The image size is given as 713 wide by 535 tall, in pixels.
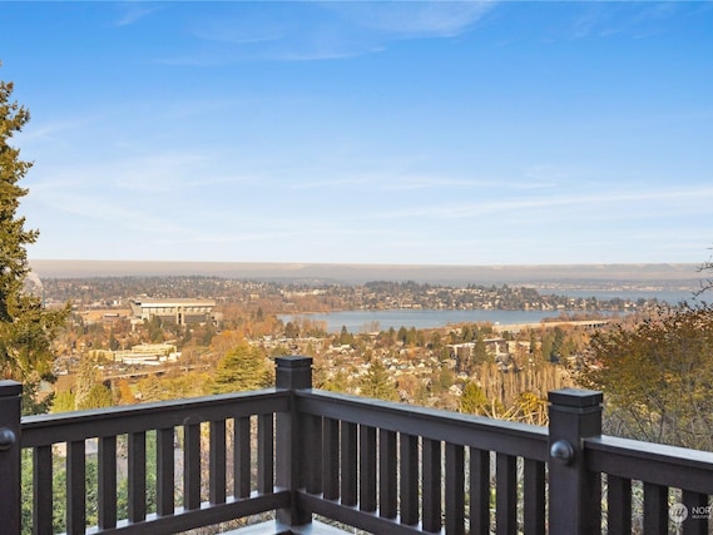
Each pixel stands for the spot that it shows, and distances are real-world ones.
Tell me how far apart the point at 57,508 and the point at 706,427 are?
4.66 m

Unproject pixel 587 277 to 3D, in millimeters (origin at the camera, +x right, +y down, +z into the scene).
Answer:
(1938, 84, 5969)

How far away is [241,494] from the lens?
3001 mm

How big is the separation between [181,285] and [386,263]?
6.28 feet

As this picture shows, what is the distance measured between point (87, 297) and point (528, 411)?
3872 millimetres

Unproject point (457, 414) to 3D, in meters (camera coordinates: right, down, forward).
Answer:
(0.37, 0.53, 2.56)

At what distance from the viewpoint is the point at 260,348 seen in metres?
6.36

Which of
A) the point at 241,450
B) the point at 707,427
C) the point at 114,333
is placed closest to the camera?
the point at 241,450

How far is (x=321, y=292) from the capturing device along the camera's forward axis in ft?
21.0

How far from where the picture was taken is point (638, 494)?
15.6 ft

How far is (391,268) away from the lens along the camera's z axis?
666cm

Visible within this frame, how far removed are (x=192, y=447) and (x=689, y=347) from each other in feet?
12.9

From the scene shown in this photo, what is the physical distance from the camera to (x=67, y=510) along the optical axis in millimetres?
2518

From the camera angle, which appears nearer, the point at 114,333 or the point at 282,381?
the point at 282,381

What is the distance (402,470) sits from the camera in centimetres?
273

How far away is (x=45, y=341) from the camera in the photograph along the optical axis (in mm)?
6048

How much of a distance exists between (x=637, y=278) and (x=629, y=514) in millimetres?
3980

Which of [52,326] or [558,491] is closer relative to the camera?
[558,491]

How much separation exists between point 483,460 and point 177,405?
1.20 metres

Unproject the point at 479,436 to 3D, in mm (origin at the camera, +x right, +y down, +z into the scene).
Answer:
(423, 583, 2449)

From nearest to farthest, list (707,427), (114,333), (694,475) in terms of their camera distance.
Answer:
(694,475) → (707,427) → (114,333)

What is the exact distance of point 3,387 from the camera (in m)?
2.32

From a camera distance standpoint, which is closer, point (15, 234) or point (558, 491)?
point (558, 491)
